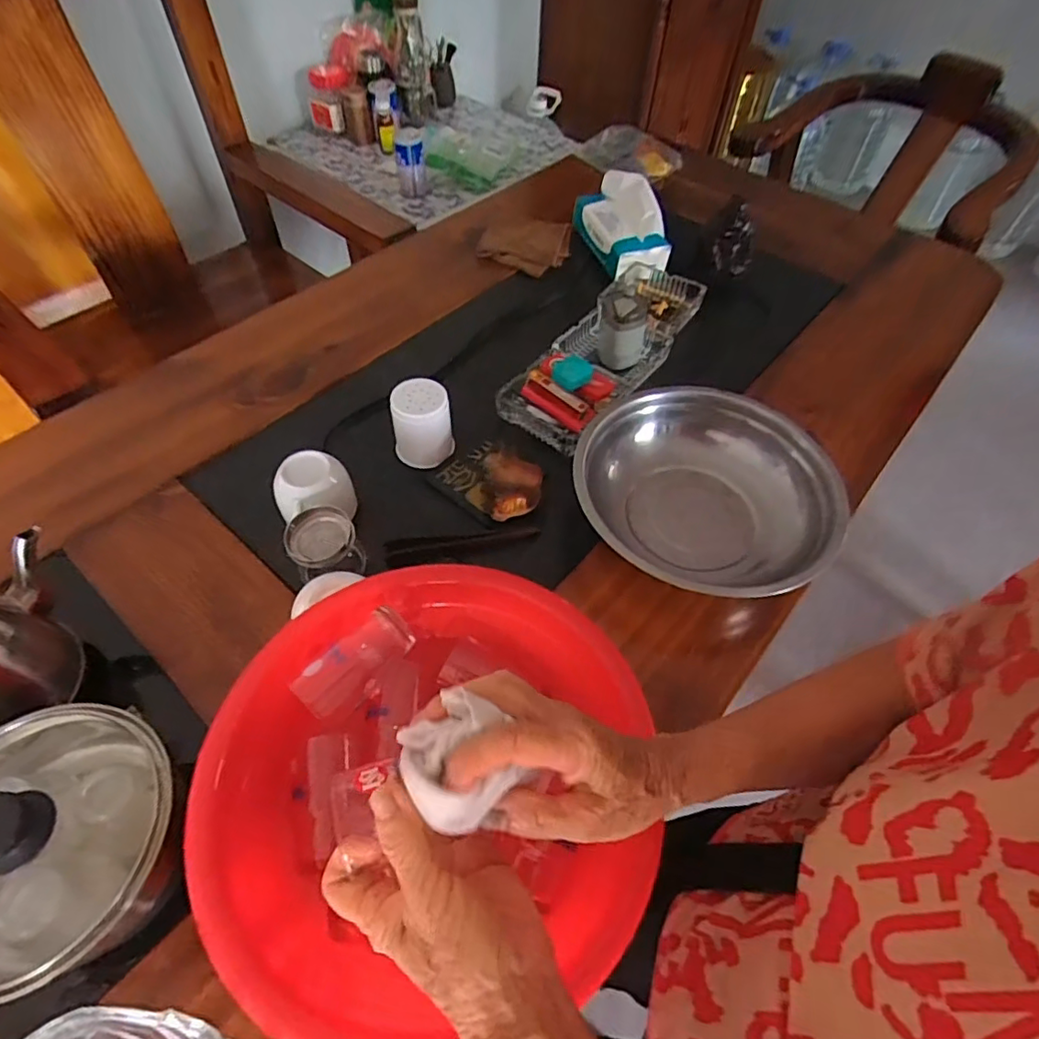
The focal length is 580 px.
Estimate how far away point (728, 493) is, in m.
0.564
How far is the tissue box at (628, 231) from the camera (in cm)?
90.6
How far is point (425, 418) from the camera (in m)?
0.623
